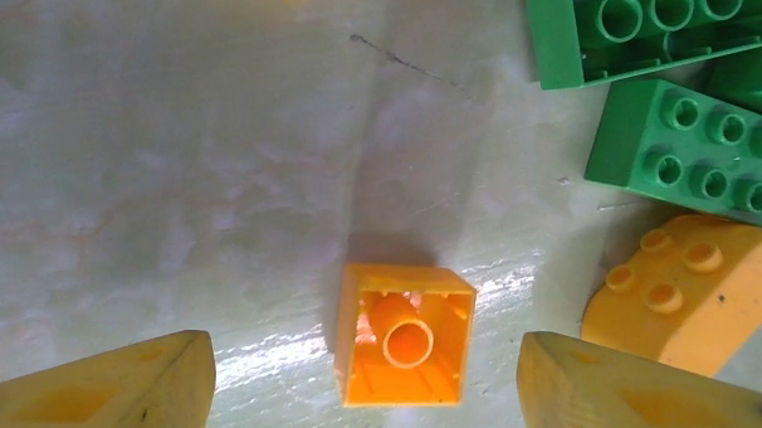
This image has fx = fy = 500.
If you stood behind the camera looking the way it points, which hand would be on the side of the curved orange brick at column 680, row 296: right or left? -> right
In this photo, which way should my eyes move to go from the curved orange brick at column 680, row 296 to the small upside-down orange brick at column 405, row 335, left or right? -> left
